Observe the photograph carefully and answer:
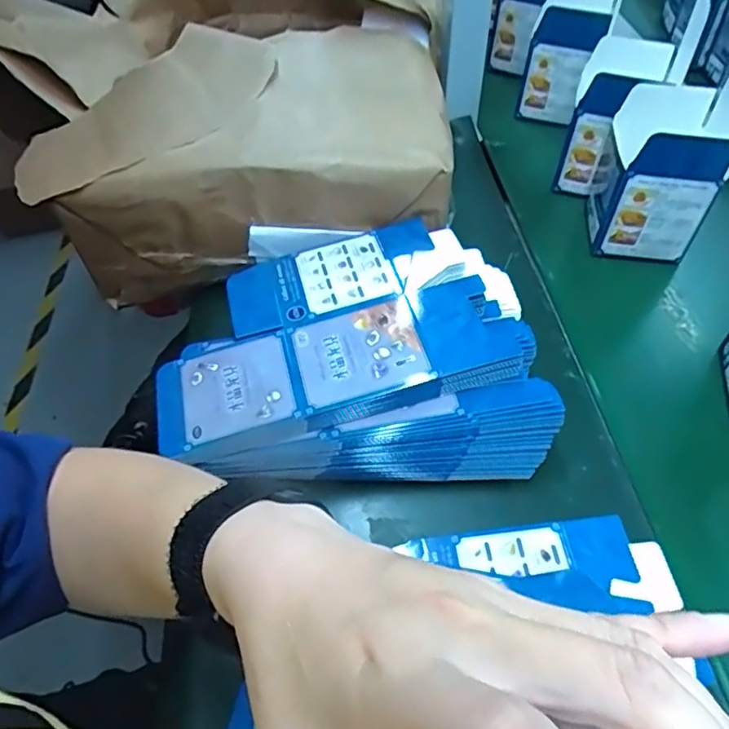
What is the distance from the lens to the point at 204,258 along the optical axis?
49.7cm

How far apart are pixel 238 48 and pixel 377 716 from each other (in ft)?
1.89

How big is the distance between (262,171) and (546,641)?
398 mm

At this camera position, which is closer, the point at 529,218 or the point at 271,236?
the point at 271,236

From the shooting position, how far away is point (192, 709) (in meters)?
0.33

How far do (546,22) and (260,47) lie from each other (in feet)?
0.97

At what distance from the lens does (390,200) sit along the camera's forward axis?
1.525ft

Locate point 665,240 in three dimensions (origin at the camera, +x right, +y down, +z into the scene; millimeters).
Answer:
(266, -110, 527)

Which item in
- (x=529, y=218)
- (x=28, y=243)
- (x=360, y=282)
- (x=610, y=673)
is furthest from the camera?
(x=28, y=243)

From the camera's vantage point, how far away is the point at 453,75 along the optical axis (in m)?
0.63

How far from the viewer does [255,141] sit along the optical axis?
0.48 metres

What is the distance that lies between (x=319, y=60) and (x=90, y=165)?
24.9cm

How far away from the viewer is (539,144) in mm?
683

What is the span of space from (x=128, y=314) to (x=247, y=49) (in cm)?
92.0

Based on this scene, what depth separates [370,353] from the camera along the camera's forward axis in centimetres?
40.2

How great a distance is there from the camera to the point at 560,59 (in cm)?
63.8

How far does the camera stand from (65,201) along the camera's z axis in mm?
462

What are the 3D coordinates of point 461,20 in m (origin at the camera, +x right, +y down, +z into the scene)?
(0.097, -0.341, 0.593)

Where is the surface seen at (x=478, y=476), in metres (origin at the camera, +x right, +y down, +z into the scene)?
(0.078, 0.077, 0.408)

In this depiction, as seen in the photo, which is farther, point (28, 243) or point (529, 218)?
point (28, 243)

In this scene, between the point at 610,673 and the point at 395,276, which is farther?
the point at 395,276

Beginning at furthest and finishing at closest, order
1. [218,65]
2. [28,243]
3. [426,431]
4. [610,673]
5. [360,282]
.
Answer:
1. [28,243]
2. [218,65]
3. [360,282]
4. [426,431]
5. [610,673]

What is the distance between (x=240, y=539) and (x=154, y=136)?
38.5 centimetres
